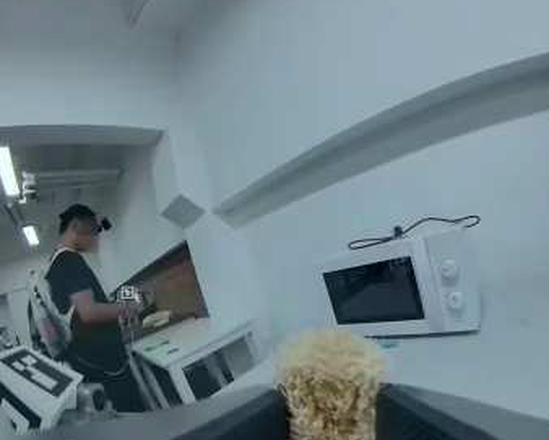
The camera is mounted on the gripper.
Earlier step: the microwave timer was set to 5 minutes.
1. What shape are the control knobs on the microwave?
The knobs are round.
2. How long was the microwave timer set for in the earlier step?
5 minutes
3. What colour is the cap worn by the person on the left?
The cap is black.
4. Next: the spot at pixel (319, 59) or the spot near (328, 411), which is closer to the camera? Return JSON.
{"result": "spot near (328, 411)"}
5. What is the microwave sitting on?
A white tabletop
